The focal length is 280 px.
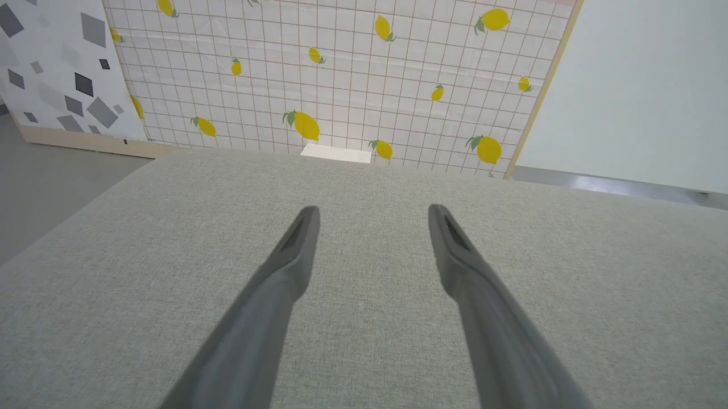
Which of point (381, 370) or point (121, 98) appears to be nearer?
point (381, 370)

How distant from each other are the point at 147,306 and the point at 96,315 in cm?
3.3

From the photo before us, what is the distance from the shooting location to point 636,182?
3.660ft

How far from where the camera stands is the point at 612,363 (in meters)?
0.188

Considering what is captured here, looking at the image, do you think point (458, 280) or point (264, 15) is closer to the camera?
point (458, 280)

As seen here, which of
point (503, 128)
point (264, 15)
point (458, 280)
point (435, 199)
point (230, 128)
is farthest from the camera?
point (230, 128)

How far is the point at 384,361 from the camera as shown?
0.600 ft

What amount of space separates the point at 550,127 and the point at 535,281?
991mm

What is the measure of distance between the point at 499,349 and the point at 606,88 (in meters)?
1.230

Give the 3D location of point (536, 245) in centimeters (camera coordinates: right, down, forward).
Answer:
(18.0, 5.4, 28.5)

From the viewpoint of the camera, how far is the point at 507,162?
3.006ft

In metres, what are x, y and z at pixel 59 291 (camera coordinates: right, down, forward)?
(-0.232, 0.076, 0.201)

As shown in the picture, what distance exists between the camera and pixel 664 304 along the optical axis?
9.14 inches

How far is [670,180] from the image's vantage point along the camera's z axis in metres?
1.085

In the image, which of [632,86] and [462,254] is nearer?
[462,254]

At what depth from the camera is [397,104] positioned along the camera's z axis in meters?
0.847

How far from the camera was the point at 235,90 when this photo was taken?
2.830 ft

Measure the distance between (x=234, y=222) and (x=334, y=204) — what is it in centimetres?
10.6

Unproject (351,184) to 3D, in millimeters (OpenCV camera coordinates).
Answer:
(-14, -12, 362)

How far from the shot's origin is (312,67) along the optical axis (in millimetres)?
807

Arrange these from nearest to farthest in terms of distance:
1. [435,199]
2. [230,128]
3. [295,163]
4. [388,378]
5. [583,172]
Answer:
[388,378] < [435,199] < [295,163] < [230,128] < [583,172]

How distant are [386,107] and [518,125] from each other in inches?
16.11

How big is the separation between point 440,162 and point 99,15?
1112 millimetres
